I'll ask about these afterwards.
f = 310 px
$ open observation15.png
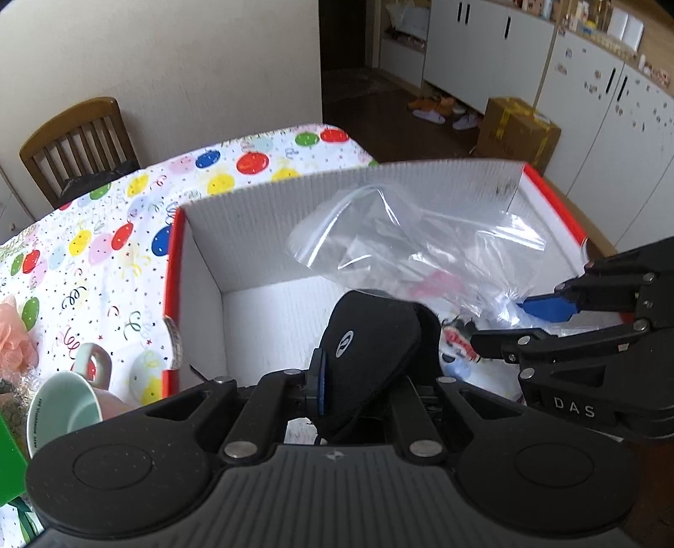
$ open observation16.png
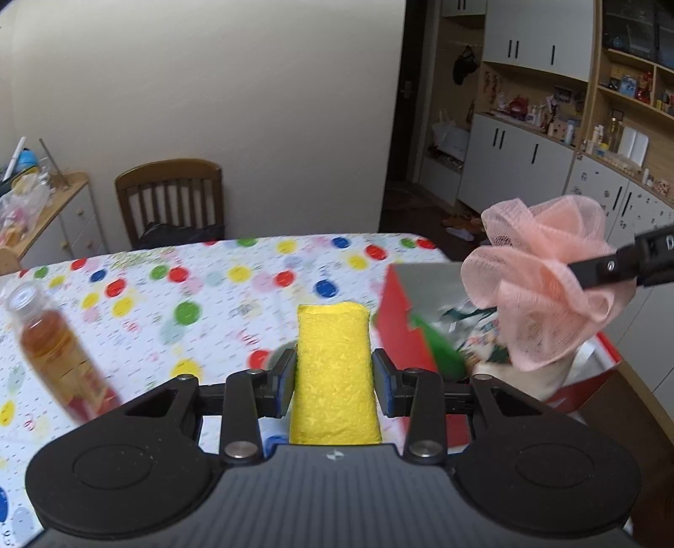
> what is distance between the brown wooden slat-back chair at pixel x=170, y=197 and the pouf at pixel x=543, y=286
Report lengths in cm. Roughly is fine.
Roughly 128 centimeters
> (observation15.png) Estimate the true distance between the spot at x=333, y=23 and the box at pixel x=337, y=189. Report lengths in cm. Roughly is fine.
Roughly 284 centimeters
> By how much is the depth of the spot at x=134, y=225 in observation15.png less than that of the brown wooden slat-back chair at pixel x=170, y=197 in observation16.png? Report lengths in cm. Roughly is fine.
79 centimeters
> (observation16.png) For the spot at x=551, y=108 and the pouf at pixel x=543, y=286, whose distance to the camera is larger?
The spot at x=551, y=108
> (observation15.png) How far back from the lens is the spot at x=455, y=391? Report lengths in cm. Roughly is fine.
Roughly 9 centimeters
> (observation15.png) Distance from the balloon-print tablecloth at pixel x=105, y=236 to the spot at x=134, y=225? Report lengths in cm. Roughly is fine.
Roughly 5 centimeters
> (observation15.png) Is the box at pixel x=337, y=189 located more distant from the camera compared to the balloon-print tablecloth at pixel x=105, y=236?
No
